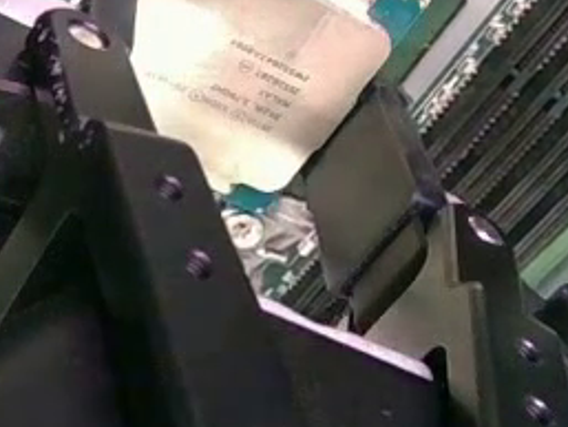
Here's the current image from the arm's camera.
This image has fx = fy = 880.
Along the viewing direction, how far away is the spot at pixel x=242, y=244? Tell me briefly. The spot at pixel x=242, y=244 is at a depth of 7.1 inches.
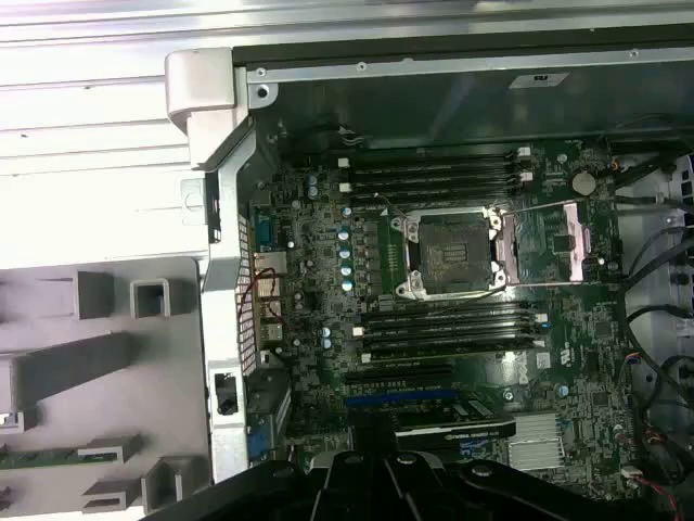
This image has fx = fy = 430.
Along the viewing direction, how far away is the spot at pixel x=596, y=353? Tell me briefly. The spot at pixel x=596, y=353 is at a depth of 14.2 inches.
